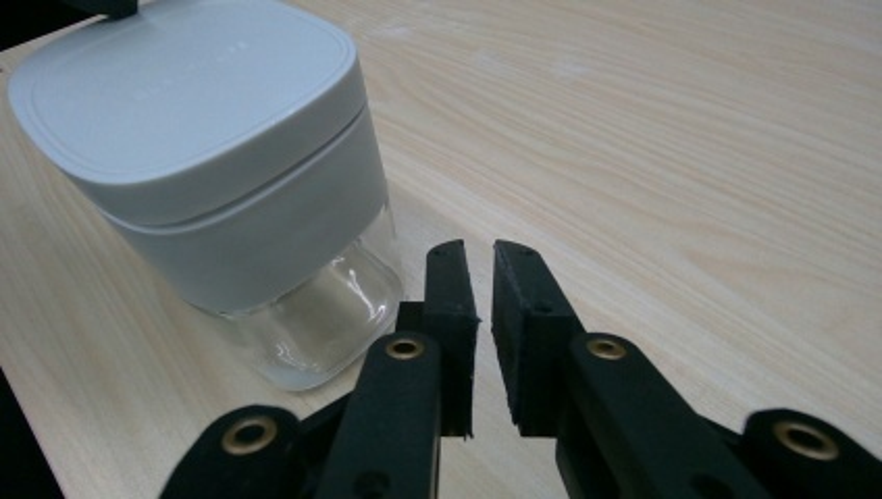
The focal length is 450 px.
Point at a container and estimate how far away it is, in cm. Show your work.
Location: (192, 104)
Endpoints: (144, 254), (354, 50)
Size in the image = sqrt((354 - 144)**2 + (254 - 50)**2) = 293 px
Real size ~ 7.1 cm
Depth = focal length * real size / size in the image = 450 * 7.1 / 293 = 10.9 cm
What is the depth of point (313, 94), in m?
0.102
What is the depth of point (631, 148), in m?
0.256
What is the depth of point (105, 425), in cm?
17.4
